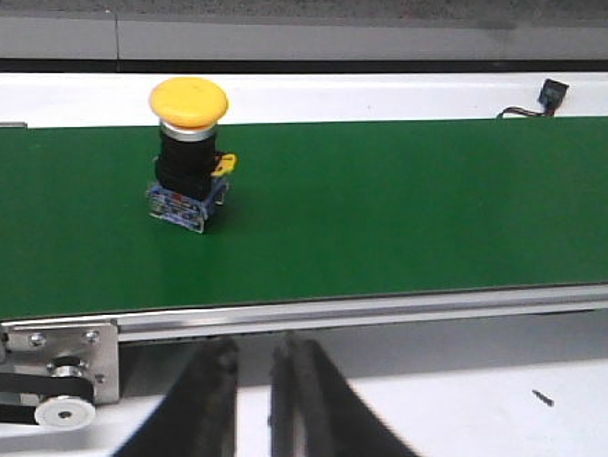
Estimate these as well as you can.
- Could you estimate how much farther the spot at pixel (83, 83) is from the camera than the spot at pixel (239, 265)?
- around 219 millimeters
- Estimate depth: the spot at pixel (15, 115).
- around 521 millimeters
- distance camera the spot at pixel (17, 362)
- around 312 millimeters
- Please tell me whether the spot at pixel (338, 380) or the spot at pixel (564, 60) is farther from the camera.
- the spot at pixel (564, 60)
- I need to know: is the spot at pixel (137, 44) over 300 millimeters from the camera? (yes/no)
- yes
